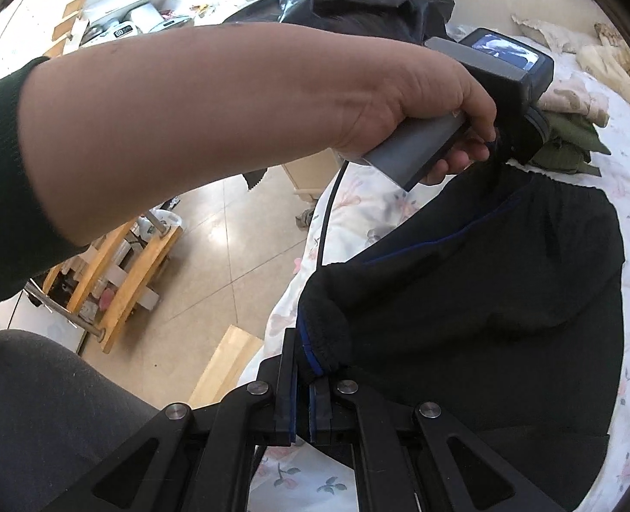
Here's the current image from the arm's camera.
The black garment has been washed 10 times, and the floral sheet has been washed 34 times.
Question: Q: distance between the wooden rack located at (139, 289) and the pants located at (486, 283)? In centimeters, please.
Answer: 127.6 cm

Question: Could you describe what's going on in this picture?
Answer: A hand holds a device with a small screen above a bed with a floral sheet, while black gripper jaws pinch a black garment with blue trim.

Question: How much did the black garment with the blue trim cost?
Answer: I can't tell what it cost from the photo.

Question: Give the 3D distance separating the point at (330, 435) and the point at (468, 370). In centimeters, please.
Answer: 13.3 cm

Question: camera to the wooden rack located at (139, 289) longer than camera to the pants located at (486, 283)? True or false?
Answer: true

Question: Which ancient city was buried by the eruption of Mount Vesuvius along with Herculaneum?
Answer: Pompeii

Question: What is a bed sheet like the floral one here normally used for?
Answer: It's normally used to cover a mattress so someone can sleep on it comfortably.

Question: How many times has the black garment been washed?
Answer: It has been washed 10 times.

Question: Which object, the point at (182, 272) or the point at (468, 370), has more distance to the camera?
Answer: the point at (182, 272)

